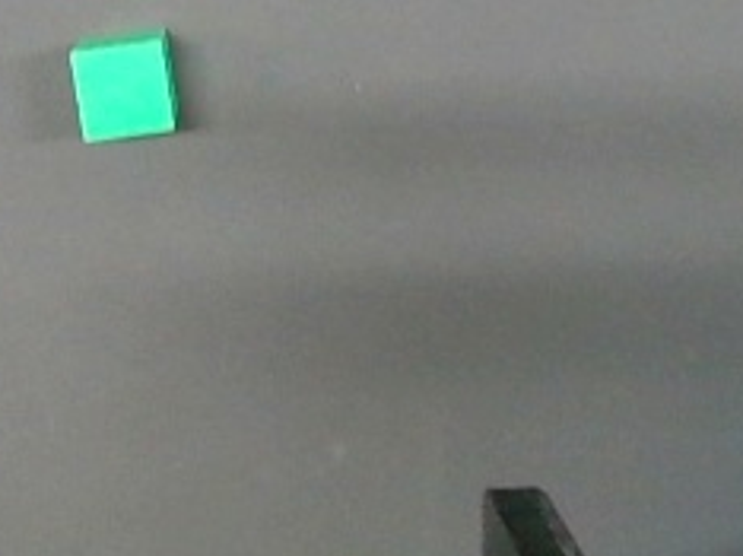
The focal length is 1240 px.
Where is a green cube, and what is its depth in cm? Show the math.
Position in the image: (125, 84)
Edge pixels: (118, 37), (131, 138)
Size in the image = √((131 - 118)² + (138 - 37)²) = 102 px
Physical size ≈ 3.9 cm
Depth = focal length × physical size / size in the image = 1240 × 3.9 / 102 = 47.4 cm
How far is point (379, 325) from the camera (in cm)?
52.3
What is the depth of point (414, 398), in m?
0.529
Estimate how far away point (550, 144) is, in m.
0.507
